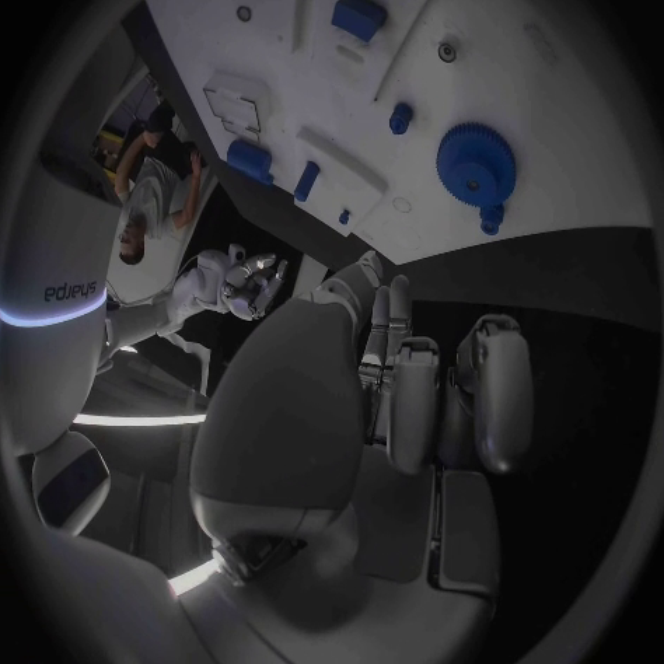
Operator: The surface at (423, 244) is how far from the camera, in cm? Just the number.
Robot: 24.4
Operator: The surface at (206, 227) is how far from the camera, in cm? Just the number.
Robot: 119.8
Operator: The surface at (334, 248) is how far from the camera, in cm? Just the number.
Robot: 46.7
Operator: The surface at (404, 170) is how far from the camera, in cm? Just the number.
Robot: 15.0
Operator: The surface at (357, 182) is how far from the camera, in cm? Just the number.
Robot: 18.2
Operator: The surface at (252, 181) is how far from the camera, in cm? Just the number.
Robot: 32.1
